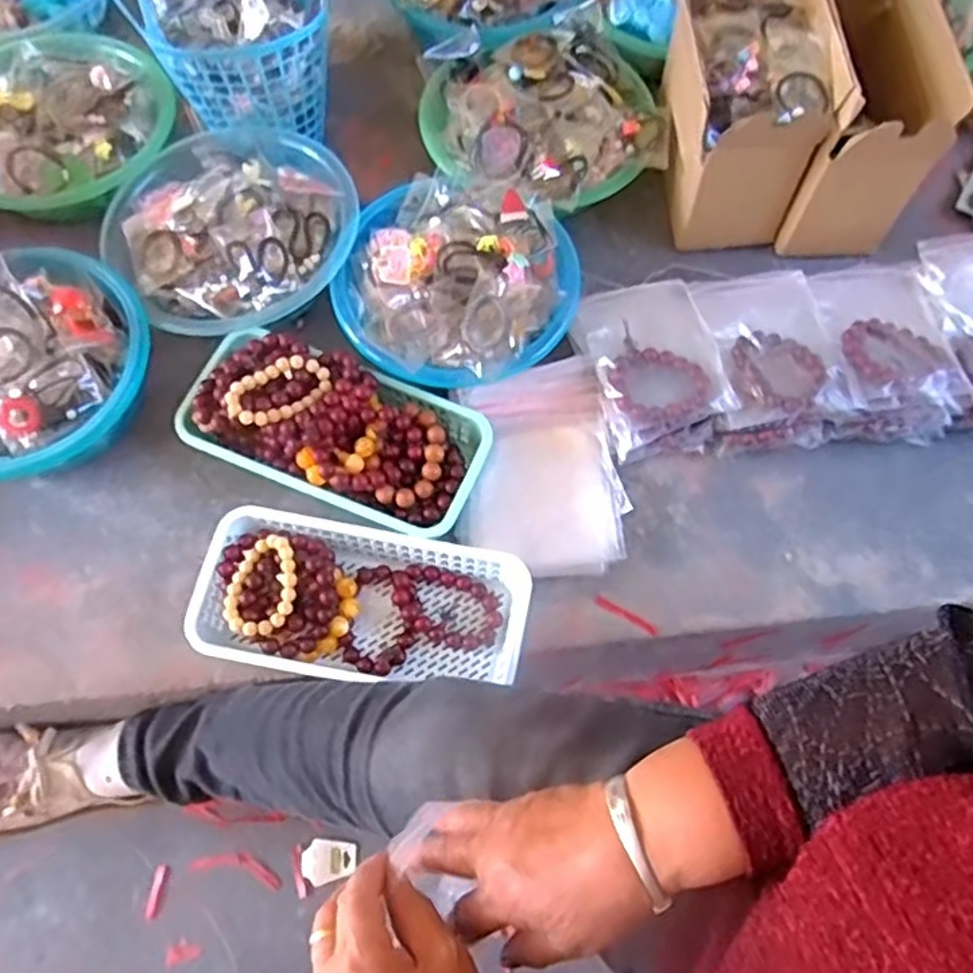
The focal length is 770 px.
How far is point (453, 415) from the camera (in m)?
0.651
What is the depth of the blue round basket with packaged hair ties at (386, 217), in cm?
73.0
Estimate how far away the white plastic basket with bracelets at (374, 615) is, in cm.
65.6
